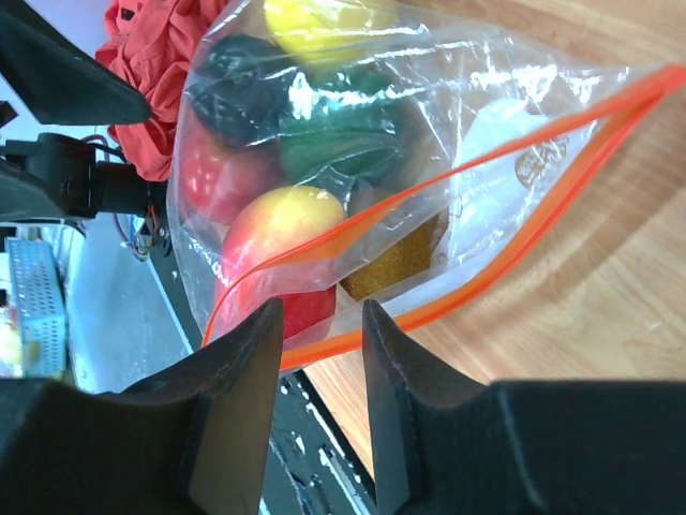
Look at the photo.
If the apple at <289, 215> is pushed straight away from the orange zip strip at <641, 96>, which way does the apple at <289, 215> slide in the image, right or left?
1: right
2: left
2
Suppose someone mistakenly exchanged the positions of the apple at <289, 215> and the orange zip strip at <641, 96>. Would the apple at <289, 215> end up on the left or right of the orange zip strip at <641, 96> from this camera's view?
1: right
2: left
1
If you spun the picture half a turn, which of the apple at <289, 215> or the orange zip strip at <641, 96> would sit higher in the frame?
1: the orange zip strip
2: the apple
2
